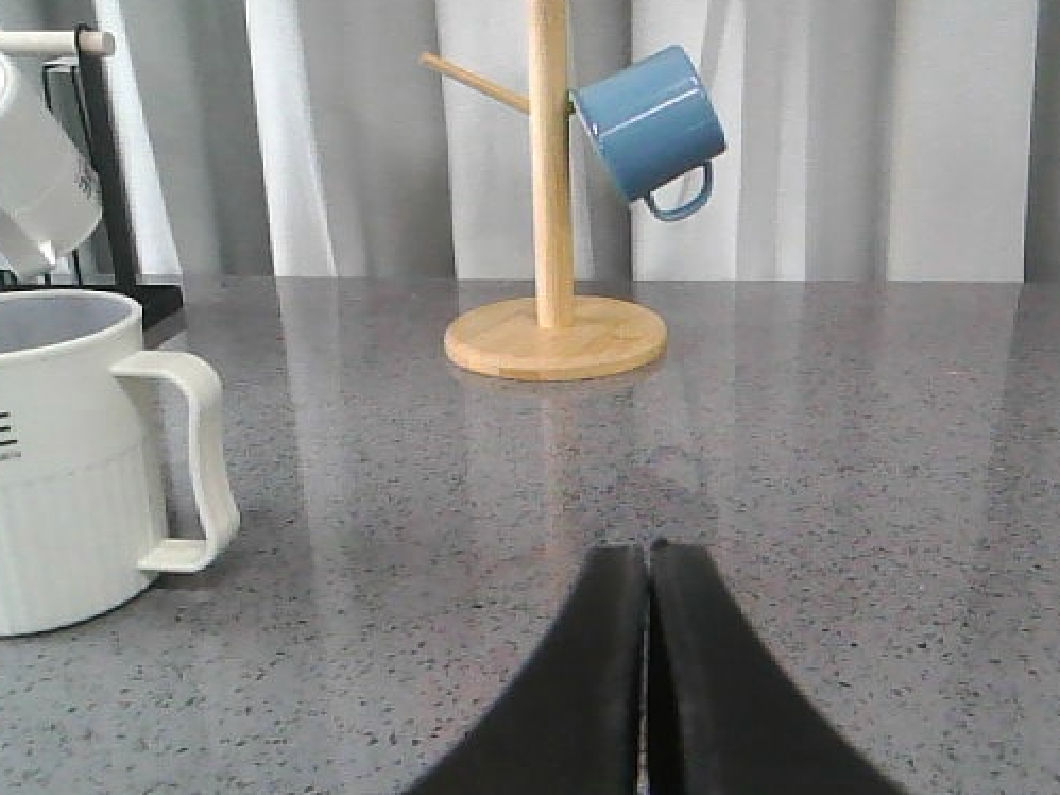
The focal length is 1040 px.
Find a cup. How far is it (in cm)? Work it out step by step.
Pixel: (71, 540)
Endpoints: (104, 292), (104, 611)
Apparent span = 611 - 292 = 319 px
Actual span: about 11.1 cm
Distance from the camera = focal length * actual span / apparent span = 1040 * 11.1 / 319 = 36.2 cm
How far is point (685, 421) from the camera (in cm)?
51.3
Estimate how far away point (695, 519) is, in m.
0.419
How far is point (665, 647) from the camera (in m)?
0.091
